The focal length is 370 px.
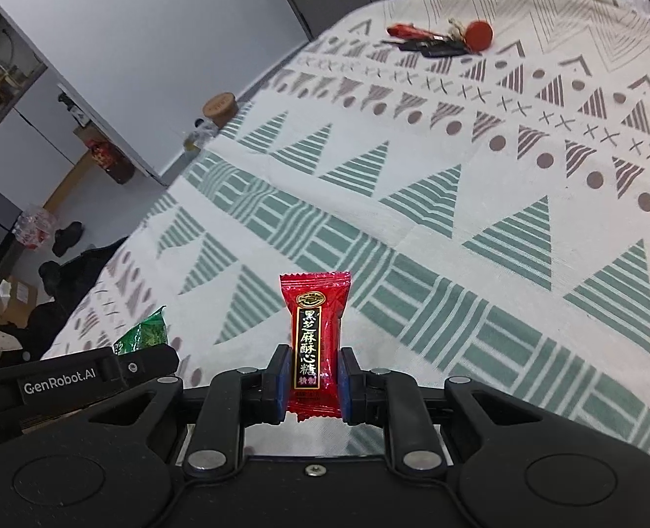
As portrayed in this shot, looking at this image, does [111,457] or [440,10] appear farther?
[440,10]

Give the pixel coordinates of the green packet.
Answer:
[145,335]

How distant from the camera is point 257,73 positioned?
1.402m

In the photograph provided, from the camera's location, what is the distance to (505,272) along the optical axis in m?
0.226

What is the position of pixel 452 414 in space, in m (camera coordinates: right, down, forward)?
(0.032, 0.037, 0.082)

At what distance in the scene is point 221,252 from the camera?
0.366 metres

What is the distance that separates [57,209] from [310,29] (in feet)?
6.339

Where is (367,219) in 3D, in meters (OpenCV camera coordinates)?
(0.035, -0.036, 0.299)

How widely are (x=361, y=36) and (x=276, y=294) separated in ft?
1.360

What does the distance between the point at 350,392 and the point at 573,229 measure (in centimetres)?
21.4

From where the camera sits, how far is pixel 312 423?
23.4 cm

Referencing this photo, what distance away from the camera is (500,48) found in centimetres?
34.5

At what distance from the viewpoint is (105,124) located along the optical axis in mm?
1111

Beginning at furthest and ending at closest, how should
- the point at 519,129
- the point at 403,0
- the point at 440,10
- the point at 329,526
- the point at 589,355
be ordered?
the point at 403,0 → the point at 440,10 → the point at 519,129 → the point at 589,355 → the point at 329,526

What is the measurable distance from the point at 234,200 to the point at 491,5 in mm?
424

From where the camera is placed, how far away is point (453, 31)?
1.219 ft

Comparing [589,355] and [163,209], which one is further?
[163,209]

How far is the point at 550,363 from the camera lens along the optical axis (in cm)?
18.2
